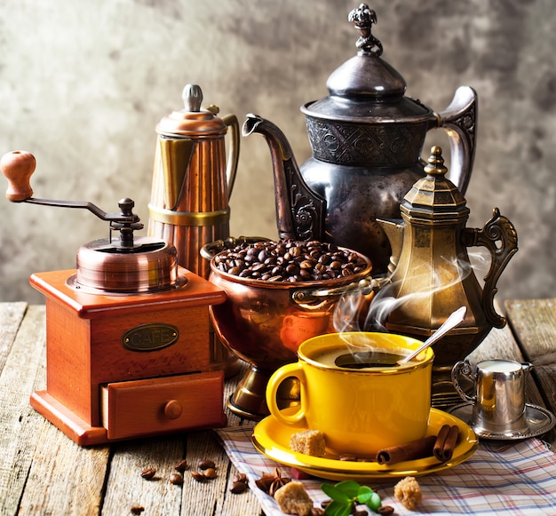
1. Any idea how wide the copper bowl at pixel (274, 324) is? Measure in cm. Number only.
13.7
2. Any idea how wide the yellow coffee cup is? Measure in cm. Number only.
8.7
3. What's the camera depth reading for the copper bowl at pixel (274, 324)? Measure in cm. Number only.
111.1
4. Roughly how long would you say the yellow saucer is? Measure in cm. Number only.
15.5
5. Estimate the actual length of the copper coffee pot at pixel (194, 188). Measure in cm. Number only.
24.2
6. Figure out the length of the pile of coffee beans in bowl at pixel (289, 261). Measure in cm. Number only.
12.1
